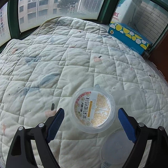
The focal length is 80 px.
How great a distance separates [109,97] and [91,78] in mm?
71

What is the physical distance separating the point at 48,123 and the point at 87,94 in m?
0.072

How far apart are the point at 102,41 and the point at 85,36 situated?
0.234ft

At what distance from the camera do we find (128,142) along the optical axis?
0.355ft

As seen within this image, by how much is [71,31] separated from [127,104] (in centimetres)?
35.1

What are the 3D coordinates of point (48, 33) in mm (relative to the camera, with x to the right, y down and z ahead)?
(-159, -220, 268)

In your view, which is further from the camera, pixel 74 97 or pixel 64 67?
pixel 64 67

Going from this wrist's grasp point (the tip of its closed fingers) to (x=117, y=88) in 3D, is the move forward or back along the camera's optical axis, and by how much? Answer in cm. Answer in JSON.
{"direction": "forward", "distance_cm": 4.4}

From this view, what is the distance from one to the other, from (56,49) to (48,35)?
0.418ft

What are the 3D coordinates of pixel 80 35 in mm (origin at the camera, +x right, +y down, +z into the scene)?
(-20, -201, 283)

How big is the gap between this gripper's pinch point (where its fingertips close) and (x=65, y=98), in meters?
0.050

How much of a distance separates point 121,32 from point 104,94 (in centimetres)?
34.3

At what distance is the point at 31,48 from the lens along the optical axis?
0.205m

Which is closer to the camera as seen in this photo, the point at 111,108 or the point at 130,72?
the point at 111,108

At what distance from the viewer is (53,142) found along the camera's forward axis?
9.8 cm

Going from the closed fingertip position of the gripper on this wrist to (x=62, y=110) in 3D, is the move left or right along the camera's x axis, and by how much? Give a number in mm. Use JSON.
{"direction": "left", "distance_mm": 42}

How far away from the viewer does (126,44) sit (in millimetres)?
311

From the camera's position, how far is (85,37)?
279 mm

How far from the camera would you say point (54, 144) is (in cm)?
9.6

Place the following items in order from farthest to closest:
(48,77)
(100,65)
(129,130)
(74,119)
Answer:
(100,65), (48,77), (74,119), (129,130)

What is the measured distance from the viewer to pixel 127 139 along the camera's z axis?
11.3cm

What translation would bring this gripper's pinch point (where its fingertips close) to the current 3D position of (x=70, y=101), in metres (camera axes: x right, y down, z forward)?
(-0.036, -0.009, 0.013)

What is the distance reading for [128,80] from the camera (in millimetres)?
192

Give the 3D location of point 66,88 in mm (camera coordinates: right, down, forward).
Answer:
(-35, 8, 155)

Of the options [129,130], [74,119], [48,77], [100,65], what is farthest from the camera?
[100,65]

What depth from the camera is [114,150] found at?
0.100 meters

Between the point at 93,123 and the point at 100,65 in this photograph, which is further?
the point at 100,65
